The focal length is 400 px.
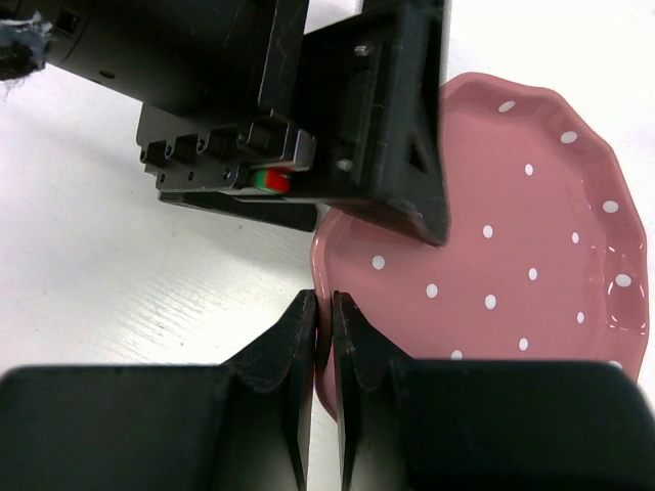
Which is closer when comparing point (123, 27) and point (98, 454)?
point (98, 454)

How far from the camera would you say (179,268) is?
0.230 metres

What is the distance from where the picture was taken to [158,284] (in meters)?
0.229

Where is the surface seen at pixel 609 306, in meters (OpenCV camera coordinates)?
(0.158, 0.035, 0.221)

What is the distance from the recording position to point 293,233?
23.1 cm

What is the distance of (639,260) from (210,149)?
0.757 ft

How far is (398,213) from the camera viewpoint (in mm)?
115

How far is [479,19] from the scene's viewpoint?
242 millimetres

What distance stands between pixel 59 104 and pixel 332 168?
22.0 cm

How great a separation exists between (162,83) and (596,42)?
0.259 metres

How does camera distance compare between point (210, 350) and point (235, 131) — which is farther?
point (210, 350)

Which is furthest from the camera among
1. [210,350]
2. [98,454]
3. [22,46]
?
[210,350]

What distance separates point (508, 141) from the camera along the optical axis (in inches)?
7.98

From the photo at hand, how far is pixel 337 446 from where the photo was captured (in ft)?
0.720

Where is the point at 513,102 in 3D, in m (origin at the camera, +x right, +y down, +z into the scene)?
(0.092, -0.068, 0.194)

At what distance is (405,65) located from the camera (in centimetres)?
9.7

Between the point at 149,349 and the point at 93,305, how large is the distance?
41 mm
